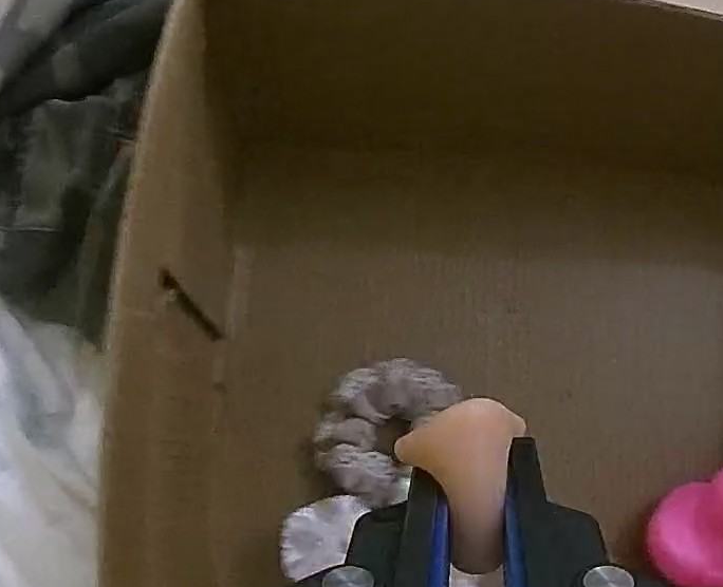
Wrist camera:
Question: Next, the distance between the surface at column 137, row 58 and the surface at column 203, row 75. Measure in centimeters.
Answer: 9.5

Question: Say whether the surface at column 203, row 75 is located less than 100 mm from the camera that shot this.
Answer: No.

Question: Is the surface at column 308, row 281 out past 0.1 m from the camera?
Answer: Yes.

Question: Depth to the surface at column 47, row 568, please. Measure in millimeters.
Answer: 200

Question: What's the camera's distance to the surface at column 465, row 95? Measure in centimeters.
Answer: 21.8

